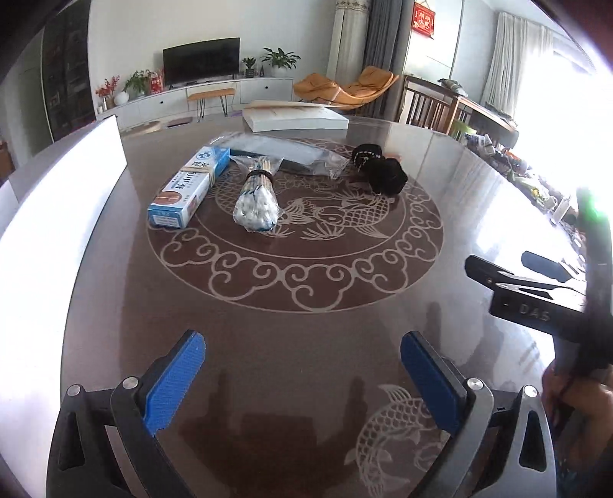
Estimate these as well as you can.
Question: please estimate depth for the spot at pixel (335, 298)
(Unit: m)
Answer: 0.176 metres.

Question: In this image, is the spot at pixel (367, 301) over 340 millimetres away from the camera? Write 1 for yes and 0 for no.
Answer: 0

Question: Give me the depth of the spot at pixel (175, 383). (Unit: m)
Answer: 0.078 metres.

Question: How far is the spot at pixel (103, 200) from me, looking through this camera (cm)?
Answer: 22.7 centimetres.

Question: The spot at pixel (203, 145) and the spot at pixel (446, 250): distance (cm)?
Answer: 39.9 centimetres.

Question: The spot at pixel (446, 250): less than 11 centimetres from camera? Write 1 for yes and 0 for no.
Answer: 0

